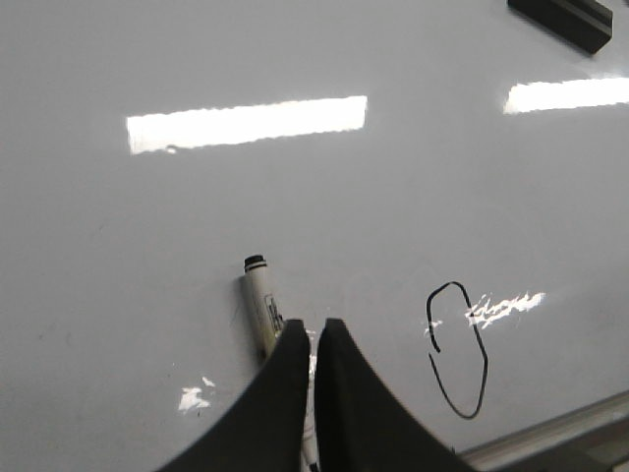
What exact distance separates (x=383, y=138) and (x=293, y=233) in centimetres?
12.0

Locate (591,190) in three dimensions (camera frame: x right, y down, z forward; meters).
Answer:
(0.267, -0.025, 0.472)

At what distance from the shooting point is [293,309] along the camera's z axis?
1.095 ft

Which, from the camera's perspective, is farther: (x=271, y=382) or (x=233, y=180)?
(x=233, y=180)

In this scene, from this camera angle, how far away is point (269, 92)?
0.38m

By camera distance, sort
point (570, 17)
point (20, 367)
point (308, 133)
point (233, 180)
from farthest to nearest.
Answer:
point (570, 17) > point (308, 133) > point (233, 180) > point (20, 367)

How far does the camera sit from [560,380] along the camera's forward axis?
15.37 inches

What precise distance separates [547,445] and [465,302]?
117 mm

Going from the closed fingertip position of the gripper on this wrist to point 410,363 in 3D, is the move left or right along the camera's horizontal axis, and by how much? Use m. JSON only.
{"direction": "right", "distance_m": 0.069}

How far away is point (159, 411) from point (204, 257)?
9.6cm

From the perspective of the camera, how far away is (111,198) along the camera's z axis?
12.43 inches

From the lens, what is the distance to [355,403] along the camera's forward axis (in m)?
0.08

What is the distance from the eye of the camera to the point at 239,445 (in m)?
0.07

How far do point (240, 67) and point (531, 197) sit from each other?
0.28 metres

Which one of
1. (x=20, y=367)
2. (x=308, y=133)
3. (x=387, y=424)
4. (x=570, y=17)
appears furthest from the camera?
(x=570, y=17)

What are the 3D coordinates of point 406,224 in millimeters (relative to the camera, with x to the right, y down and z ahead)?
(73, 7, 388)

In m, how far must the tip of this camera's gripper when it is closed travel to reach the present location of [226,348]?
0.21

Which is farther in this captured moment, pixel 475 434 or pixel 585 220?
pixel 585 220

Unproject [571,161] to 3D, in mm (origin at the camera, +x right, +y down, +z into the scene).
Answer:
(249, -53, 476)

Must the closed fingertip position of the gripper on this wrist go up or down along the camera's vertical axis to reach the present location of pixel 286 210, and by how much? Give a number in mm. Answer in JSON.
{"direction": "up", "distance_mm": 37}

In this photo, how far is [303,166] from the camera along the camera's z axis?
371mm

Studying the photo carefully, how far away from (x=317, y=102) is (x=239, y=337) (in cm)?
19.5

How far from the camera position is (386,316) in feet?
1.17

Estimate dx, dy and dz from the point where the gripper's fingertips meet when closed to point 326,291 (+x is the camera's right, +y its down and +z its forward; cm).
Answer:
(0.9, 2.1, 23.0)

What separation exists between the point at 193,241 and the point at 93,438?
0.413 ft

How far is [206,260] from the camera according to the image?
324 millimetres
